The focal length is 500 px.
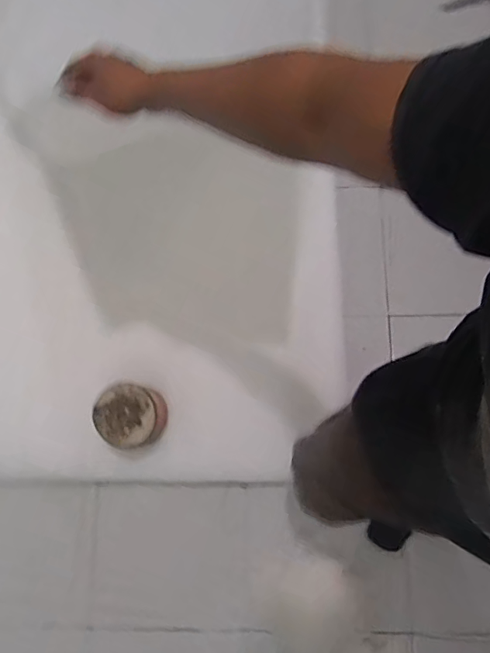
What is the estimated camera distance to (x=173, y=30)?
5.814 feet

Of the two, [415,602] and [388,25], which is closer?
[415,602]

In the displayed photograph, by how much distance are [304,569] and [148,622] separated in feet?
1.375

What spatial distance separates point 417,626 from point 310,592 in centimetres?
26.4

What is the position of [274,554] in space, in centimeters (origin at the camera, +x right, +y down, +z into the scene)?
(7.4, 58.2, 126.7)

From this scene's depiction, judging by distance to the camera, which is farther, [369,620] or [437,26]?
[437,26]

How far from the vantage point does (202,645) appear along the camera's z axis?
123.2cm

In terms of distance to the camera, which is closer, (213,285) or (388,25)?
(213,285)

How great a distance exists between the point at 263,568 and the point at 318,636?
20.1cm

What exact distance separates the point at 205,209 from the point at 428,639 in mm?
1187

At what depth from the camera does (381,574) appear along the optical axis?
4.041ft

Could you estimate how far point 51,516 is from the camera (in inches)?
55.71

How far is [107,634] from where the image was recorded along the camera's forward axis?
126.1cm

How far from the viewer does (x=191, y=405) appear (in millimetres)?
1286

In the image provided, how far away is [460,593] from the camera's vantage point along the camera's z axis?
1.206 m

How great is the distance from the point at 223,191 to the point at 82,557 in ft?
3.500

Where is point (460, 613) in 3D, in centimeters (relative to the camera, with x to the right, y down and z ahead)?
(51.9, 69.1, 119.9)

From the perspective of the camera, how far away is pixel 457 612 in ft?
3.940

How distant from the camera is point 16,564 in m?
1.365

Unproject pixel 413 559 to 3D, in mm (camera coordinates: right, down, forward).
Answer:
(419, 579, 1236)

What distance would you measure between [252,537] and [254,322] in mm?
558
